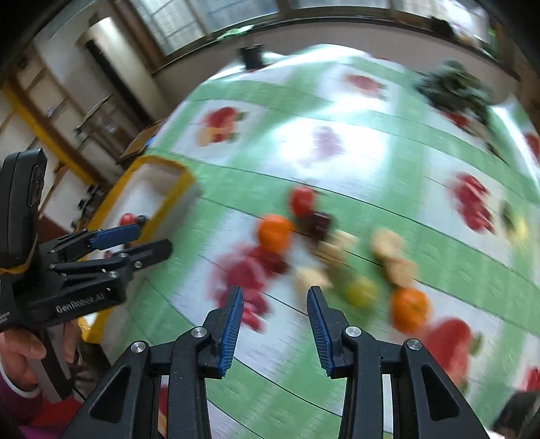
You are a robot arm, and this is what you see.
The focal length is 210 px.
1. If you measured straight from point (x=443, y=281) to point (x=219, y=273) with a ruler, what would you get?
Around 23.0 cm
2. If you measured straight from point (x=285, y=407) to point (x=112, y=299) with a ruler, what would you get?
Around 16.1 cm
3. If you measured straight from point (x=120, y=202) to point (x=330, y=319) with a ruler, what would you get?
Around 41.9 cm
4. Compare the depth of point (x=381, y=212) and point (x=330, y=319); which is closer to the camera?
Point (x=330, y=319)
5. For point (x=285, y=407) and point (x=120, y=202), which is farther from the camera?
Point (x=120, y=202)
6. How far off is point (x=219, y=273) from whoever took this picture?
Around 21.6 cm
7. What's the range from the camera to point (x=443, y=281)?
Around 14.4 cm
